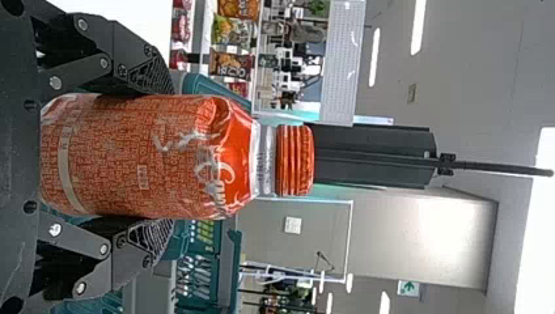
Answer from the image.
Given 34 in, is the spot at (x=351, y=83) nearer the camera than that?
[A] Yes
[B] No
[B] No
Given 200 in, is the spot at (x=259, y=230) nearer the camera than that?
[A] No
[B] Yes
[B] Yes
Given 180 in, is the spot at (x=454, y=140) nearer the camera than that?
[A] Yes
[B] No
[A] Yes
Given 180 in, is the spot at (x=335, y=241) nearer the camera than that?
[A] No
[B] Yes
[B] Yes
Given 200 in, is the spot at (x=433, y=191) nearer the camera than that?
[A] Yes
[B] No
[A] Yes
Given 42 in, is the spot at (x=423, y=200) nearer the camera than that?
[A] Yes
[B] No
[B] No
